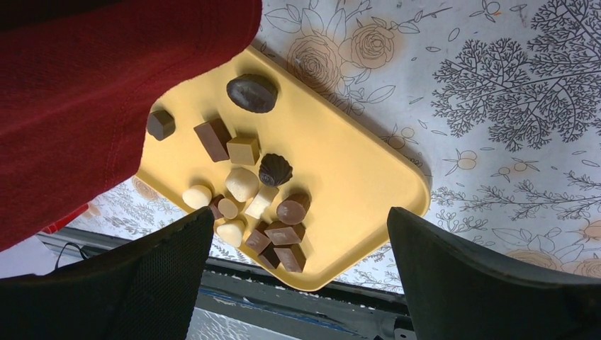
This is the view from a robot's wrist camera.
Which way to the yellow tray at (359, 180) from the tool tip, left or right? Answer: Right
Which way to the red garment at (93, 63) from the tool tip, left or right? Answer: Left
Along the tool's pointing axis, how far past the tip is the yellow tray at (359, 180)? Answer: 70 mm
